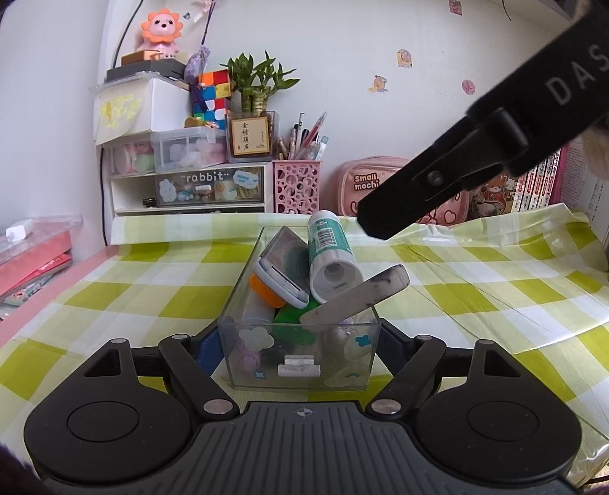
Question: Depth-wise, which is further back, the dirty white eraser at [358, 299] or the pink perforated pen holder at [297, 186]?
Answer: the pink perforated pen holder

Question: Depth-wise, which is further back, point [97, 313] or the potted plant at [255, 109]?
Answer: the potted plant at [255, 109]

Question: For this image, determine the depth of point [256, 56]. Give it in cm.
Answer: 39.6cm

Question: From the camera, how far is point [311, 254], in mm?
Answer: 171mm

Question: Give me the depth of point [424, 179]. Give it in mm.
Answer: 81mm

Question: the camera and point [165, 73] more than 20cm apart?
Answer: yep

